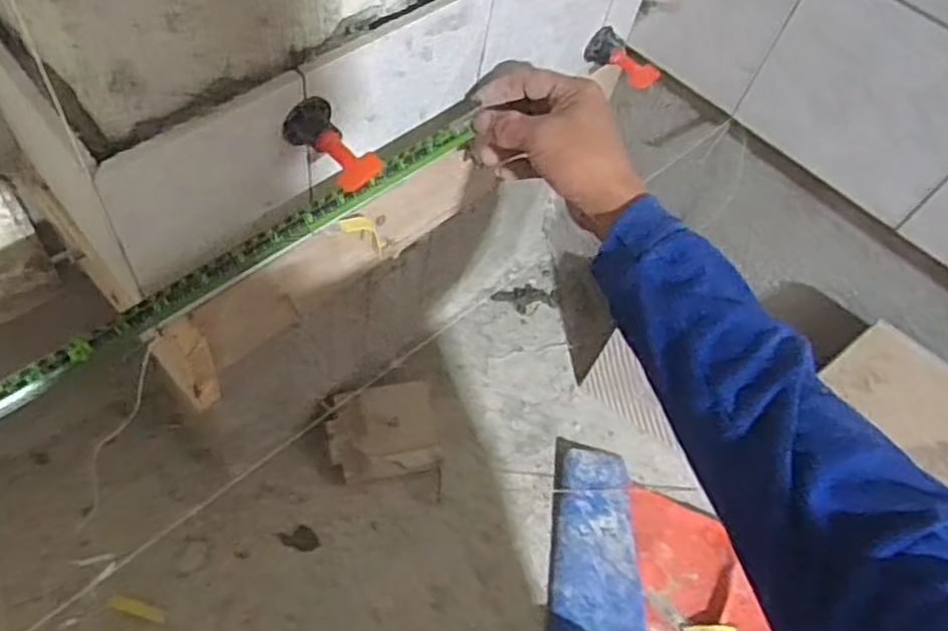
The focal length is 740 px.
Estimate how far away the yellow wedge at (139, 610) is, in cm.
70.2
